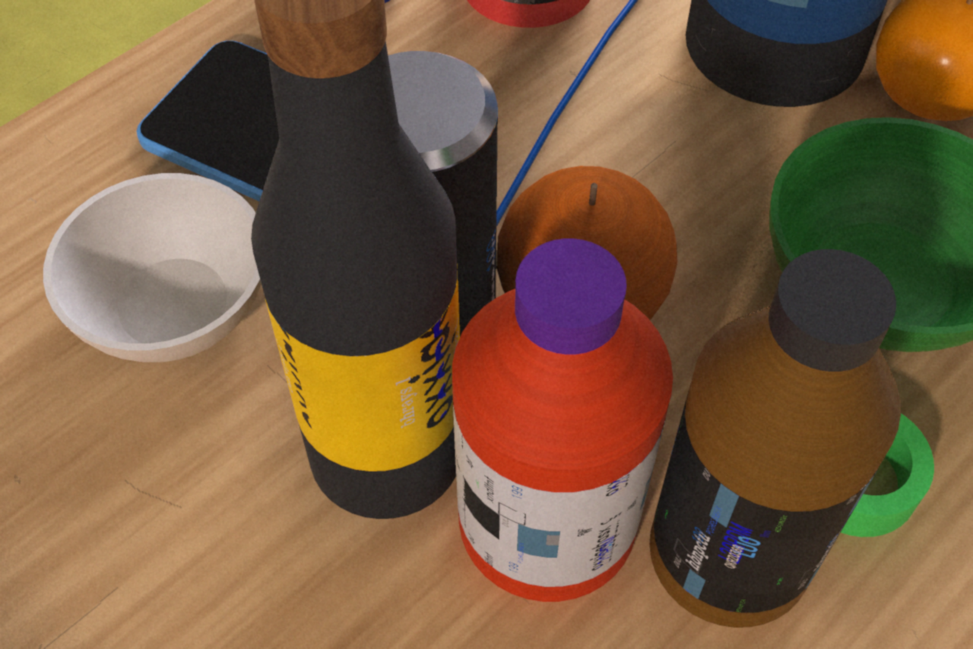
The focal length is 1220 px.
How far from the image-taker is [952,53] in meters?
0.522

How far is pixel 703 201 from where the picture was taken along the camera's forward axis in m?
0.540

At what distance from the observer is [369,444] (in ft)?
1.331

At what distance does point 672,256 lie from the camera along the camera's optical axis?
46.6 centimetres

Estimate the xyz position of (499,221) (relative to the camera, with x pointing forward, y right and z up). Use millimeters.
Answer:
(531, 6, 45)

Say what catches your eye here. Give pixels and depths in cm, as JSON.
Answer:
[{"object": "bowl", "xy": [154, 267], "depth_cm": 51.5}]

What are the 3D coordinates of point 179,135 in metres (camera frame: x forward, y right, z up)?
(0.550, -0.139, 0.086)

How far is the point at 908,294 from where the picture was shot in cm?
50.7

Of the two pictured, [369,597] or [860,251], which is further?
[860,251]

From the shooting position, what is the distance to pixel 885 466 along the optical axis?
467 mm

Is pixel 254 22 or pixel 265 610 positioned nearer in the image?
pixel 265 610

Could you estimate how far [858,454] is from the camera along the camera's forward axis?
33.6 centimetres

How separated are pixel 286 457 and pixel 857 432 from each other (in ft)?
0.744

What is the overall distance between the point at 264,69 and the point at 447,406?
23.7 cm

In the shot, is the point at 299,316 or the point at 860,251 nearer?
the point at 299,316

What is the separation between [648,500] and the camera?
1.507 feet

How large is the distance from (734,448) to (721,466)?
0.037 ft

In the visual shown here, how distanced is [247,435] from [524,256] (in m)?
0.129
